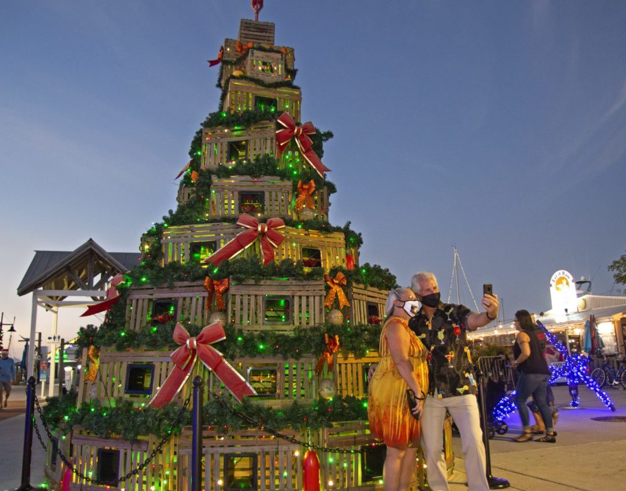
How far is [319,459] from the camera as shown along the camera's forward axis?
16.6ft

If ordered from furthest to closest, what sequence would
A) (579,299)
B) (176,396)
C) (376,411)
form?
(579,299)
(176,396)
(376,411)

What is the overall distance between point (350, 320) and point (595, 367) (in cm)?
1960

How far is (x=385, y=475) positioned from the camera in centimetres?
457

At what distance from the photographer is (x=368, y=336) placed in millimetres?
6067

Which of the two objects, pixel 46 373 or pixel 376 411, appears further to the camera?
pixel 46 373

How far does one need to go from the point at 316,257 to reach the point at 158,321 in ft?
8.10

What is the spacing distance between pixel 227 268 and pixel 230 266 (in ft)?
0.15

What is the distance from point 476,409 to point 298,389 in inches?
78.7

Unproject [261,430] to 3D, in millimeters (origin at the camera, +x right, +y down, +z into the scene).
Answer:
(-543, 1974, 5067)

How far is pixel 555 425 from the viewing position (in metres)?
9.58

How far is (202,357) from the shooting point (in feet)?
17.5

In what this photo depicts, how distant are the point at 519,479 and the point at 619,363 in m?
17.1

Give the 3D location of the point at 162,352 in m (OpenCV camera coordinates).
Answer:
(-1.78, 1.27, 5.71)

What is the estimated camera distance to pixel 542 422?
27.6ft

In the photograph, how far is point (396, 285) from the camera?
306 inches

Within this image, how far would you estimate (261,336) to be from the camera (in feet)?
18.3

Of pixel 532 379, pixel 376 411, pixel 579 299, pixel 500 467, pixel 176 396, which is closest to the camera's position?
pixel 376 411

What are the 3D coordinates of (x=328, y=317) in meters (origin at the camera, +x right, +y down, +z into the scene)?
(0.19, 0.91, 6.02)

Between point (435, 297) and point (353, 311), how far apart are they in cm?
189

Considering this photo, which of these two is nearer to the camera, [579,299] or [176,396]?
[176,396]

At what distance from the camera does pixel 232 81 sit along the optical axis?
29.6 feet

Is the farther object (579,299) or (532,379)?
(579,299)
